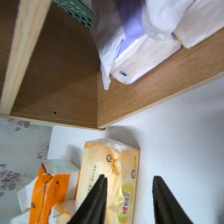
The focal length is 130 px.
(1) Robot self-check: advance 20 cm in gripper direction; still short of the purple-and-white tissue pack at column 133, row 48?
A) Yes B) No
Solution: B) No
